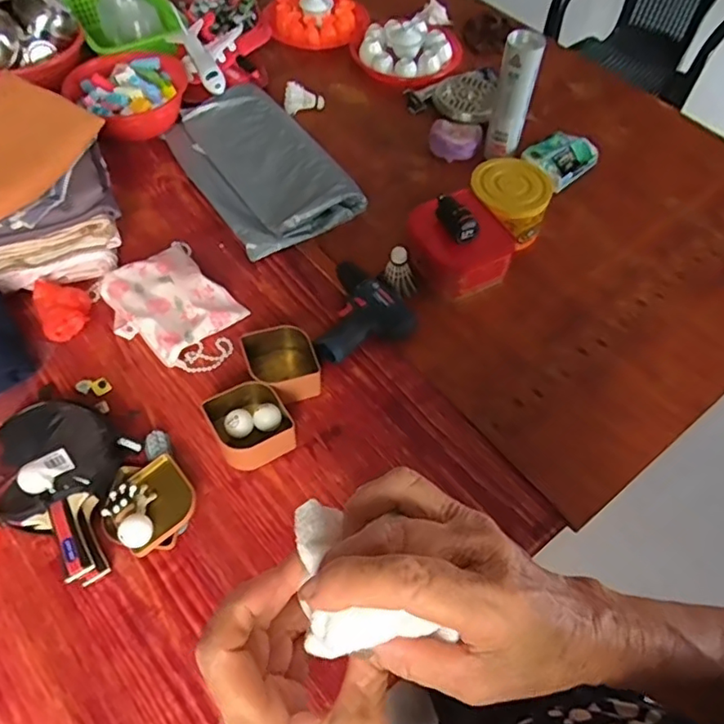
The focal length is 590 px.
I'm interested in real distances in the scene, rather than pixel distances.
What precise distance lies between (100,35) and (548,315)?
1.221 meters

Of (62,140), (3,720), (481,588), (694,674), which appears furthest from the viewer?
(62,140)

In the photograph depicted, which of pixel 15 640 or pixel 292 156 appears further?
pixel 292 156

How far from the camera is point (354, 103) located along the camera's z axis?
1.267 metres

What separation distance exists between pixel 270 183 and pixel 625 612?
98.3cm

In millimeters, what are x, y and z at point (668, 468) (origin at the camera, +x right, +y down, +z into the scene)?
(938, 327, 1795)

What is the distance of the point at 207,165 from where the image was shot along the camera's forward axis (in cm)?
113.6

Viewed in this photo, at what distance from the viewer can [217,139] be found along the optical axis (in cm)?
116.1

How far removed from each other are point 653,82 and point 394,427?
1.478 m

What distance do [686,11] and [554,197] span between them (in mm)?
928

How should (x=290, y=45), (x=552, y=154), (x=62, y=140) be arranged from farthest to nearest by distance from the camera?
(x=290, y=45), (x=552, y=154), (x=62, y=140)

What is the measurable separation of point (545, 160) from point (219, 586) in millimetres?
914

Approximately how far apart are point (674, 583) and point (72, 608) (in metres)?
1.829

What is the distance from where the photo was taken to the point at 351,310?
3.019 ft

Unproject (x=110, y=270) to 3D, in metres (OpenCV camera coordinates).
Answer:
(-0.414, -0.150, 0.966)

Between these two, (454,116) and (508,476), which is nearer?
(508,476)

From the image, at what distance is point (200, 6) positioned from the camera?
1418 mm

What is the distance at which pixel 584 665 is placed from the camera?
0.804ft

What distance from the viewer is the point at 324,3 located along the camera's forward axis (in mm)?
1380

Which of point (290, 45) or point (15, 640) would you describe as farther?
point (290, 45)

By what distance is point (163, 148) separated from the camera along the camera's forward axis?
1.169 m

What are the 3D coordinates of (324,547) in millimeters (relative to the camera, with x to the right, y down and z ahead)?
(-17, 85, 270)

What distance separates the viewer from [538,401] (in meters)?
0.865
